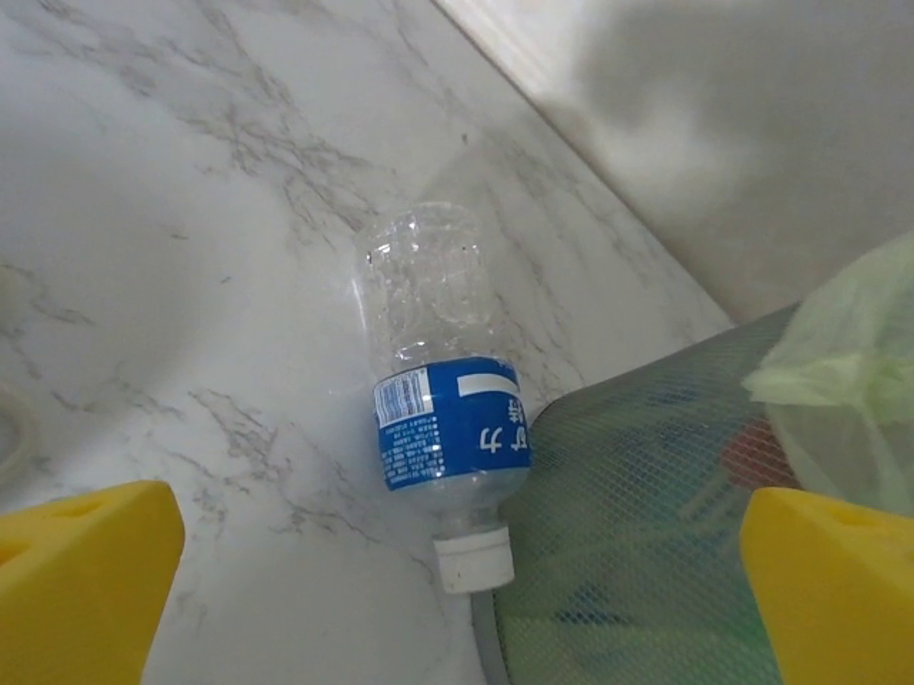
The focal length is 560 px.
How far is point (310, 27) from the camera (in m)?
0.315
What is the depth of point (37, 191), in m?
0.202
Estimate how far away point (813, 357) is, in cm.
15.6
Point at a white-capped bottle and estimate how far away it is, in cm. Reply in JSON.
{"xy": [449, 410], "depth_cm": 21.6}
